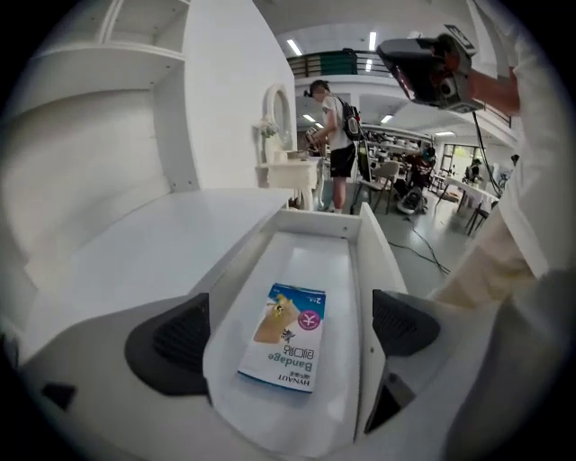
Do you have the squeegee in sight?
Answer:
Nope.
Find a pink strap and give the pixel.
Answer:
Can't see any pink strap.
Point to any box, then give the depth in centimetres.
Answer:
(286, 338), 14 cm
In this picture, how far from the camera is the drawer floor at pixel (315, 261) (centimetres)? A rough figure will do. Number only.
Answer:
29
